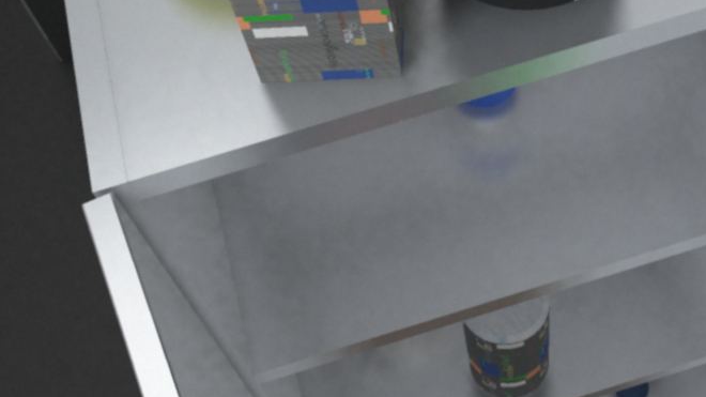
Is the can seen at (509, 348) nearer than 45 cm to the camera or not?
No.
What's the camera's distance to the spot at (382, 326)? Answer in a sentence.
The depth is 64.7 cm.
The spot at (408, 2) is it farther from camera than the spot at (516, 351)?
No.
From this vantage point, how far off is the spot at (251, 310)? Answer in a sentence.
It's about 66.8 cm away.
depth from camera for the spot at (260, 152)
Tell me briefly.
46.0 cm.
